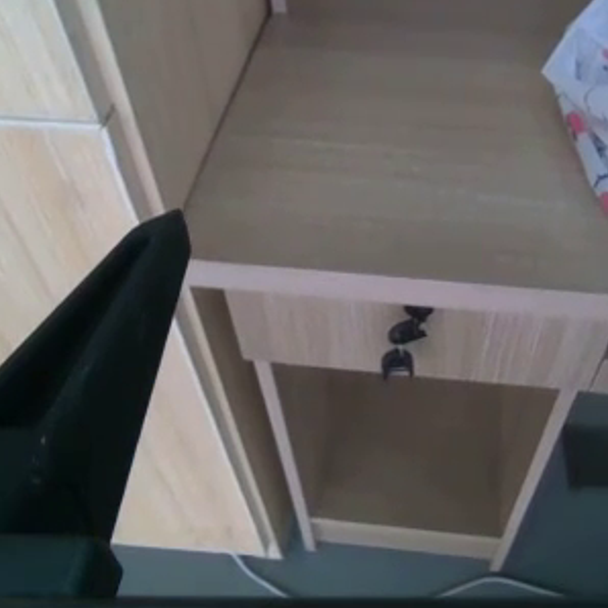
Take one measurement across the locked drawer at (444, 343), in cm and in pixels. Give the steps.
True span ≈ 28.2 cm
Edges: (235, 326), (603, 356)
Apparent span = √((603 - 235)² + (356 - 326)²) = 369 px
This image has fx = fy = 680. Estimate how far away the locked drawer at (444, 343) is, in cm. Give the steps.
Depth = focal length · true span / apparent span = 680 · 28.2 / 369 = 52.0 cm
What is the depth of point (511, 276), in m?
0.446
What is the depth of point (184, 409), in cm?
61.1
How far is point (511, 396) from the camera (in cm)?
87.9
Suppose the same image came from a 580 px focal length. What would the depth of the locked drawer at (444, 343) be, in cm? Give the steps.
Depth = focal length · true span / apparent span = 580 · 28.2 / 369 = 44.3 cm
